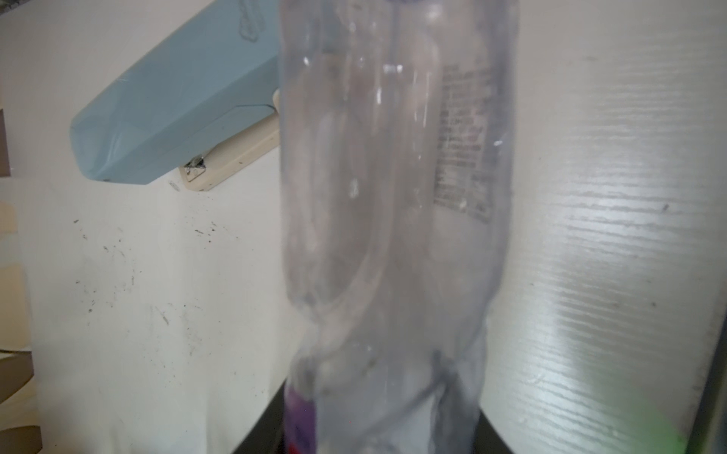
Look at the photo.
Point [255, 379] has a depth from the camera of 7.9 in.
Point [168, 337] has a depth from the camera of 9.7 in.
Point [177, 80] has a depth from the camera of 4.3 in.
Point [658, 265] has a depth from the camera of 3.9 in.
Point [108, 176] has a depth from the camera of 5.3 in.
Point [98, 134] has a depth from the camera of 4.9 in.
